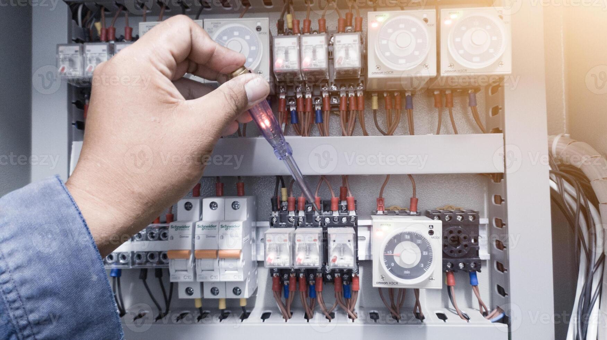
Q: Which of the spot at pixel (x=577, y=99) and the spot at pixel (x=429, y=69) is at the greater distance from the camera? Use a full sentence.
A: For the spot at pixel (x=577, y=99) versus the spot at pixel (x=429, y=69), the deeper object is the spot at pixel (x=577, y=99).
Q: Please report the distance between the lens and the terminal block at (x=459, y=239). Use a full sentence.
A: Measured from the camera, the terminal block at (x=459, y=239) is 27 cm away.
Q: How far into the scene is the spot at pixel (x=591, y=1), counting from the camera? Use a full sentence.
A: The spot at pixel (x=591, y=1) has a depth from the camera of 28 cm.
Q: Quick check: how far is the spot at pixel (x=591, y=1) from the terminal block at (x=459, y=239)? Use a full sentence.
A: The vector from the spot at pixel (x=591, y=1) to the terminal block at (x=459, y=239) has a length of 21 cm.
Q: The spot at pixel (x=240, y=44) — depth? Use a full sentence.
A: The z-distance from the camera to the spot at pixel (x=240, y=44) is 26 cm.
